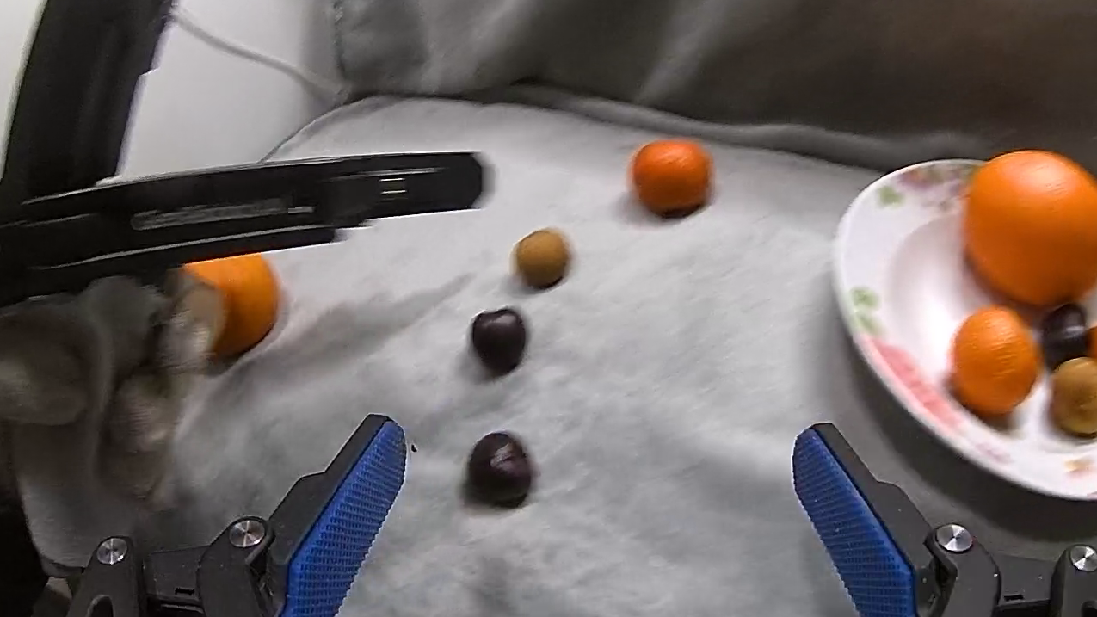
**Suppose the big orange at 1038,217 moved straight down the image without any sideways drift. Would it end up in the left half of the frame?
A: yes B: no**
B

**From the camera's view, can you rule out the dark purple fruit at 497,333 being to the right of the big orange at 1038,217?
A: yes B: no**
A

